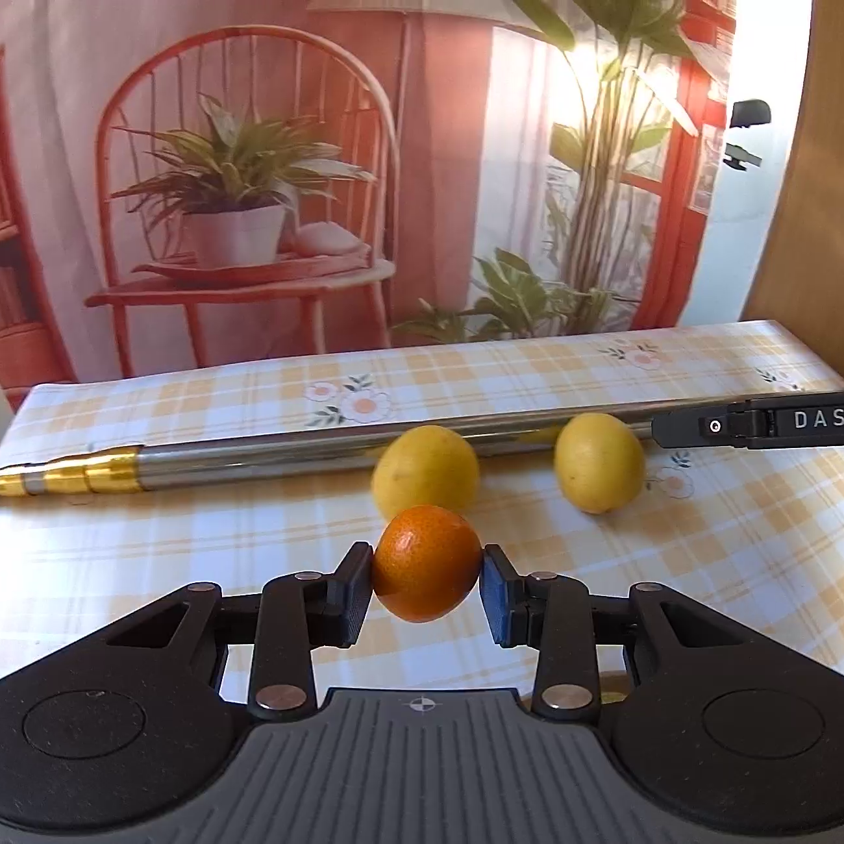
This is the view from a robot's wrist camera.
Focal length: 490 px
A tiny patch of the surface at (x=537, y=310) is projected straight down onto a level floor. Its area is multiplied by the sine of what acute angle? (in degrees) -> Approx. 2 deg.
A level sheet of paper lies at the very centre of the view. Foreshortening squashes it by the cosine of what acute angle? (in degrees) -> Approx. 51 deg.
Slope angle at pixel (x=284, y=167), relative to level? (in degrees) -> Approx. 88 deg.
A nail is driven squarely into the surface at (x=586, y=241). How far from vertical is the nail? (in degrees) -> Approx. 90 deg.
